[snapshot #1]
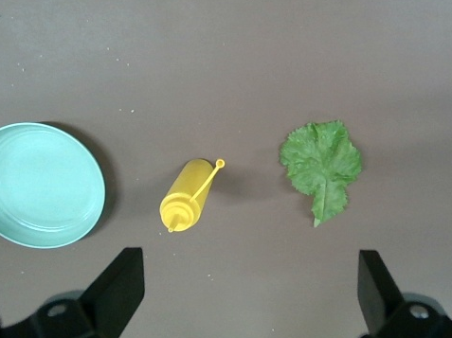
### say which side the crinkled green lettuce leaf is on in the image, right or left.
Right

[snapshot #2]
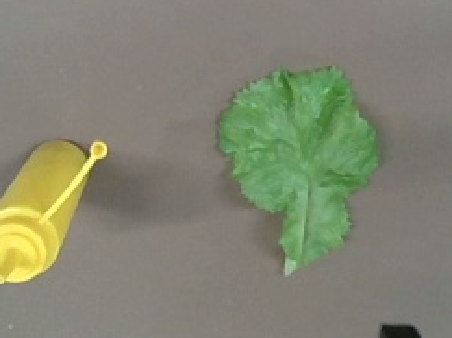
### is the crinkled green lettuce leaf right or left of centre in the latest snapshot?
Right

